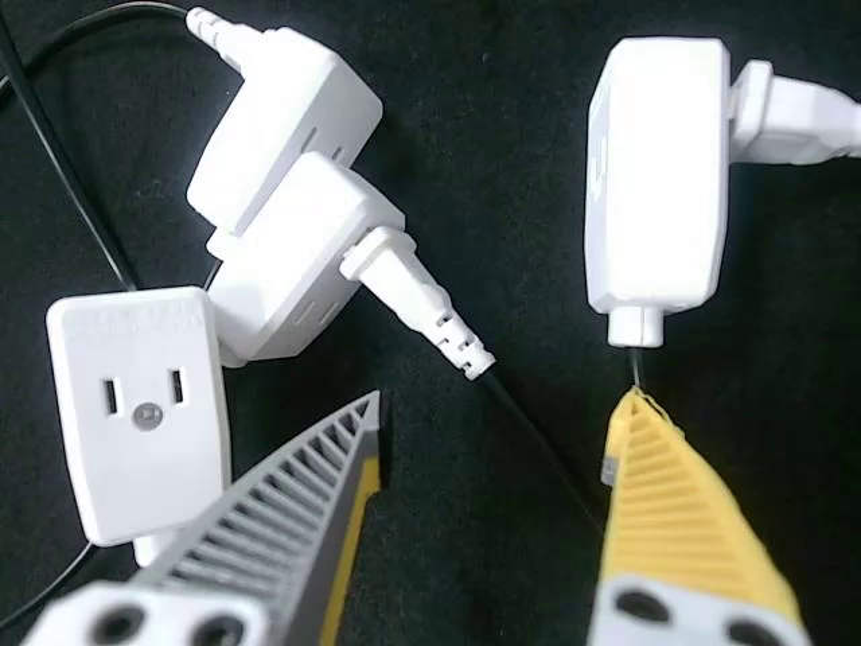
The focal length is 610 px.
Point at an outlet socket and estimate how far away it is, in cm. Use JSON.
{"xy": [136, 404], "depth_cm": 12.0}
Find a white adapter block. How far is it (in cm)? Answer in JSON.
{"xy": [659, 175], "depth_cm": 10.6}
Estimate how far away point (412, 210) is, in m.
0.156
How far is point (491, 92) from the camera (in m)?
0.153
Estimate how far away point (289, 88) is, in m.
0.139
